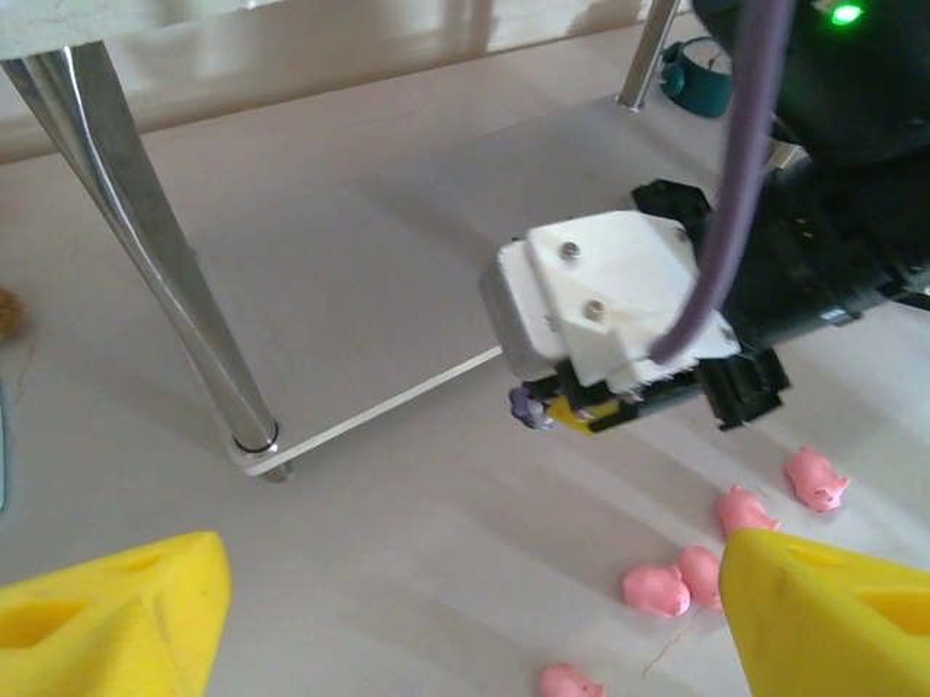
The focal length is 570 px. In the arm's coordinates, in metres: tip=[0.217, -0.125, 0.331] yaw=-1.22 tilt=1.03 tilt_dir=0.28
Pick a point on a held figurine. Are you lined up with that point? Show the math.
Held figurine: at (526, 408)
Where the gripper would land, going straight down: (418, 677)
Offset right in the picture ~ 0.047 m
Offset up in the picture ~ 0.115 m
Picture right, in the arm's axes = (cos(yaw), sin(yaw)) = (cos(-1.22), sin(-1.22)) = (0.344, -0.939)
Picture up, in the arm's axes = (-sin(yaw), cos(yaw)) = (0.939, 0.344)
Move = offset right * picture right + offset up * picture up = 0.047 * (0.344, -0.939) + 0.115 * (0.939, 0.344) = (0.124, -0.005) m
New position = tip + move = (0.217, -0.125) + (0.124, -0.005) = (0.341, -0.130) m
Length of the move = sqrt(0.124**2 + (-0.005)**2) = 0.124 m
Lined up (within 0.02 m)? 0.124 >= 0.02, so no
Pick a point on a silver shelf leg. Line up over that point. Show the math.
Silver shelf leg: at (162, 262)
Where the gripper would land, going straight down: (418, 677)
Offset right in the picture ~ -0.107 m
Offset up in the picture ~ 0.119 m
Picture right, in the arm's axes = (cos(yaw), sin(yaw)) = (cos(-1.22), sin(-1.22)) = (0.344, -0.939)
Picture up, in the arm's axes = (-sin(yaw), cos(yaw)) = (0.939, 0.344)
Move = offset right * picture right + offset up * picture up = -0.107 * (0.344, -0.939) + 0.119 * (0.939, 0.344) = (0.075, 0.141) m
New position = tip + move = (0.217, -0.125) + (0.075, 0.141) = (0.292, 0.016) m
Length of the move = sqrt(0.075**2 + 0.141**2) = 0.160 m
Already lined up (within 0.02 m)? 0.160 >= 0.02, so no
